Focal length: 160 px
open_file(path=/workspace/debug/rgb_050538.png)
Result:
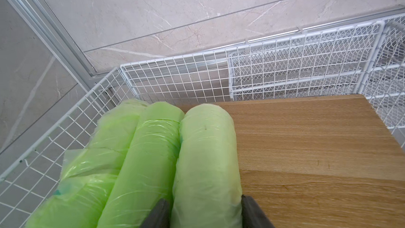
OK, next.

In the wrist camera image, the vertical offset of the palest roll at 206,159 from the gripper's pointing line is 2 centimeters up.
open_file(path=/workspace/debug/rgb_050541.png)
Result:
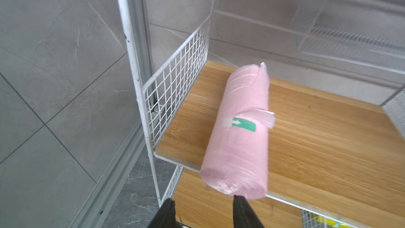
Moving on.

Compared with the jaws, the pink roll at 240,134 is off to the right.
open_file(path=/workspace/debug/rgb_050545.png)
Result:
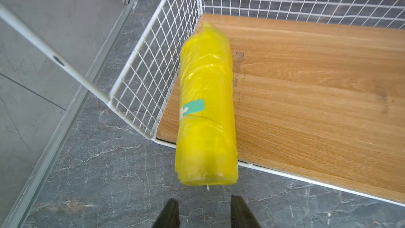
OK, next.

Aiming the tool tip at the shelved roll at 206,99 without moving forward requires 0 centimeters right and 4 centimeters up.
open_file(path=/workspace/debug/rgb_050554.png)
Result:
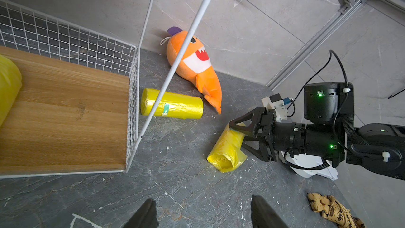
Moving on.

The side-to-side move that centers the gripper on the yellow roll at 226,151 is 4 centimeters right.
